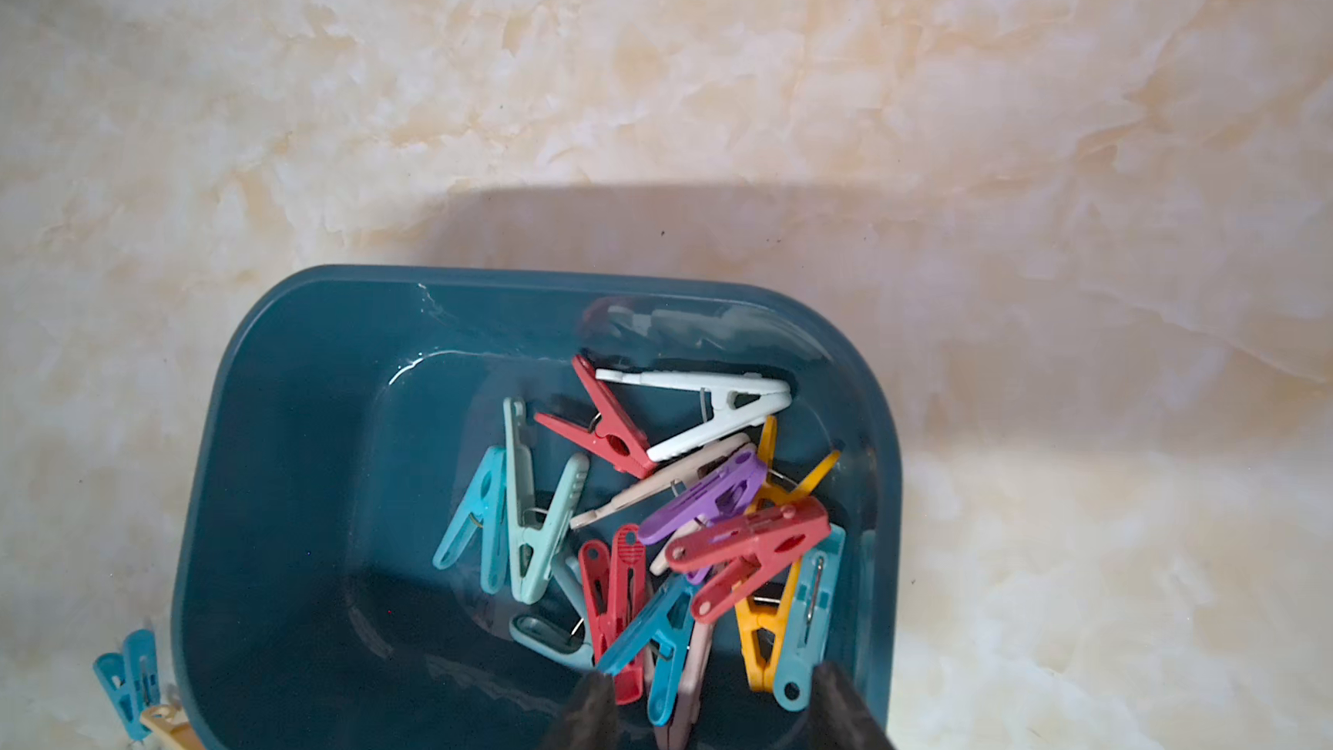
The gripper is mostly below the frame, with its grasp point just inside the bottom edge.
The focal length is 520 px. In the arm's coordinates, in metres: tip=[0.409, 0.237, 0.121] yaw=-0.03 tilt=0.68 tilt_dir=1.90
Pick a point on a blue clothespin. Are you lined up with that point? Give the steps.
Blue clothespin: at (481, 508)
Going straight down, the gripper lands at: (785, 611)
Error right in the picture ~ -0.129 m
Error up in the picture ~ 0.031 m
Picture right, in the arm's axes = (cos(yaw), sin(yaw)) = (cos(-0.03), sin(-0.03)) = (1.000, -0.030)
Picture up, in the arm's axes = (-sin(yaw), cos(yaw)) = (0.030, 1.000)
Move = error right * picture right + error up * picture up = -0.129 * (1.000, -0.030) + 0.031 * (0.030, 1.000) = (-0.128, 0.035) m
Target = tip + move = (0.409, 0.237) + (-0.128, 0.035) = (0.281, 0.272) m
Length of the move = sqrt((-0.128)**2 + 0.035**2) = 0.133 m
Lined up (within 0.02 m)? 0.133 >= 0.02, so no
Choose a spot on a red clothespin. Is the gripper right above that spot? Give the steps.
Red clothespin: at (615, 441)
Going straight down, the gripper lands at: (785, 611)
Error right in the picture ~ -0.069 m
Error up in the picture ~ 0.057 m
Picture right, in the arm's axes = (cos(yaw), sin(yaw)) = (cos(-0.03), sin(-0.03)) = (1.000, -0.030)
Picture up, in the arm's axes = (-sin(yaw), cos(yaw)) = (0.030, 1.000)
Move = error right * picture right + error up * picture up = -0.069 * (1.000, -0.030) + 0.057 * (0.030, 1.000) = (-0.067, 0.059) m
Target = tip + move = (0.409, 0.237) + (-0.067, 0.059) = (0.342, 0.296) m
Length of the move = sqrt((-0.067)**2 + 0.059**2) = 0.089 m
Lined up (within 0.02 m)? 0.089 >= 0.02, so no
